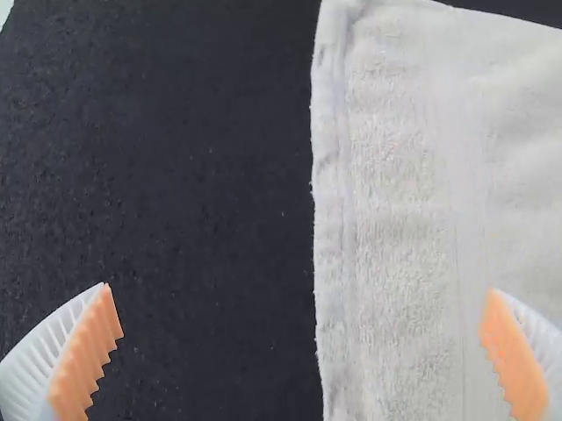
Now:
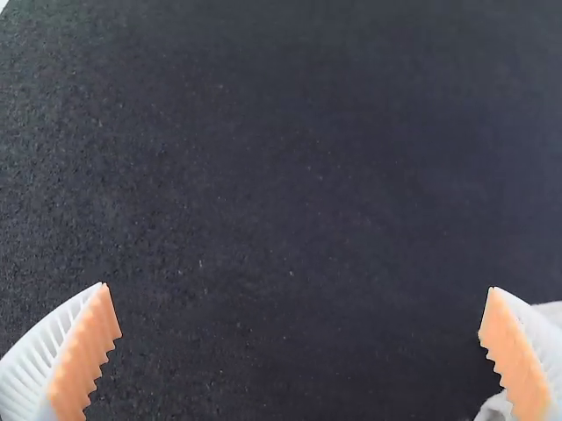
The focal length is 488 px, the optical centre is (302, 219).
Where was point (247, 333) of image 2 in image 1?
[251, 210]
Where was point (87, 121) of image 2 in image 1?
[112, 36]
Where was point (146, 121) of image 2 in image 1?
[166, 30]
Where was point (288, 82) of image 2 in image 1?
out of view
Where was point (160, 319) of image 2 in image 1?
[172, 201]
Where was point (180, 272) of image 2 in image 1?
[192, 157]
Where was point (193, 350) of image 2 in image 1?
[200, 227]
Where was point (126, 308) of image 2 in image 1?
[143, 193]
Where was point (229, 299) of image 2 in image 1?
[236, 179]
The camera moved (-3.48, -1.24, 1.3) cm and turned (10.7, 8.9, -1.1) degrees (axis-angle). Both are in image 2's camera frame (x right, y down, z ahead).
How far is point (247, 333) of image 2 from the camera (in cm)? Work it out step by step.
Same point in image 1: (251, 210)
Lens distortion: small
Corrected for the turn = (251, 210) rotated by (-10.7, -8.9, 1.1) degrees = (170, 301)
Shift in x = 170 - 247 = -77 px
Pixels from centre = 170 - 302 = -132 px
Depth = (focal length * move right - pixels from centre * move ahead) / shift = (488 * (-3.48) - (-132) * 1.3) / (-77) = (-1698.24 - (-171.6)) / (-77) = -1526.64 / (-77) = 19.8 cm
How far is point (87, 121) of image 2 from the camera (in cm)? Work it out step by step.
Same point in image 1: (112, 36)
Lens distortion: too large to triangulate
Estimated depth ≈ 23.5 cm
